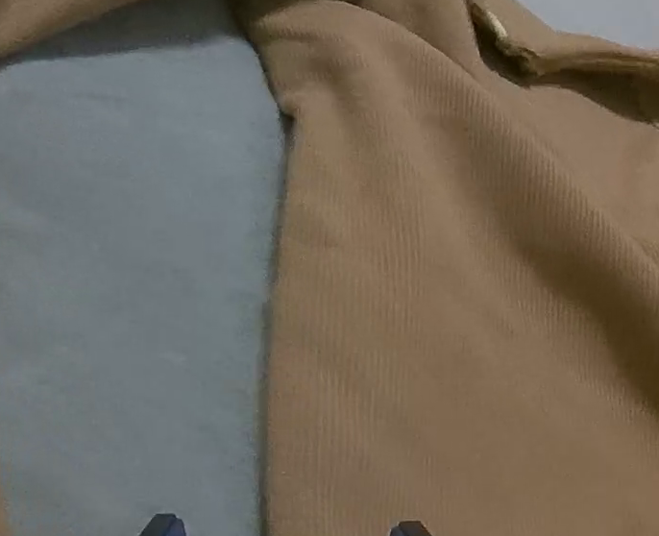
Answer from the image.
What's the distance to the spot at (282, 135) from the camera position? The depth is 24.5 centimetres.
Can you tell how far the spot at (275, 253) is from the camera? I'd say 21.1 centimetres.
Distance from camera: which is greater, the spot at (169, 287) or the spot at (8, 479)? The spot at (169, 287).
